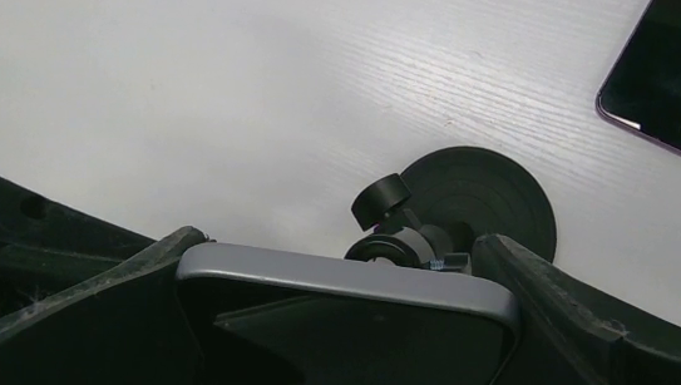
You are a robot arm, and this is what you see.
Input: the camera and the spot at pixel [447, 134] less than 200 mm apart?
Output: Nope.
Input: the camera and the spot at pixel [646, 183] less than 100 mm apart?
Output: Nope.
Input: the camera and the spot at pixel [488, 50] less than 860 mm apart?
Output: Yep.
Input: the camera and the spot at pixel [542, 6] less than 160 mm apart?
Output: Nope.
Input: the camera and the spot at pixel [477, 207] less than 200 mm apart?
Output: Nope.
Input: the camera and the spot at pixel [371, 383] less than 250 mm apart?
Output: Yep.
